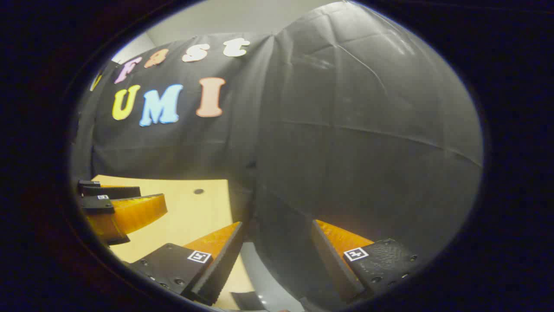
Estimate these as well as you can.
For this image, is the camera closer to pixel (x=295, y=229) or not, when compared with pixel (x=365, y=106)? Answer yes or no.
No

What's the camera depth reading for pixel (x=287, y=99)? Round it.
About 0.64 m from the camera.

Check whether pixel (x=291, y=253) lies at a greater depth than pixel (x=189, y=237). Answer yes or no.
Yes

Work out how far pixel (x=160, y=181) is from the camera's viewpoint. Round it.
The depth is 0.58 m.

